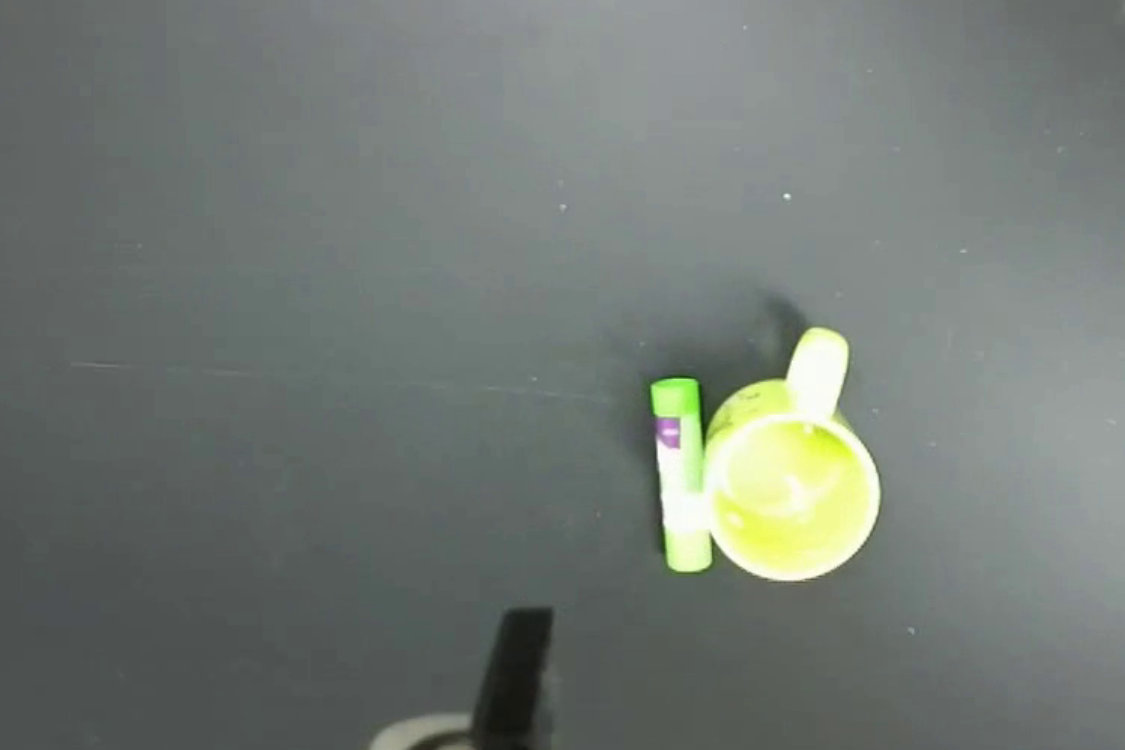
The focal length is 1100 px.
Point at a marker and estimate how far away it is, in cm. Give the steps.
Pixel: (684, 471)
Opposite edges: (673, 377), (690, 571)
Size in pixels = sqrt((690 - 673)^2 + (571 - 377)^2) = 195 px
Real size ≈ 11.3 cm
Depth = focal length * real size / size in pixels = 1100 * 11.3 / 195 = 63.7 cm
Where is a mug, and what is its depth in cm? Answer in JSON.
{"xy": [796, 502], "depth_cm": 63.0}
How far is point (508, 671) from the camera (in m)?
0.13
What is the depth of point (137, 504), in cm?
66.3
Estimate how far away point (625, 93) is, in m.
0.58
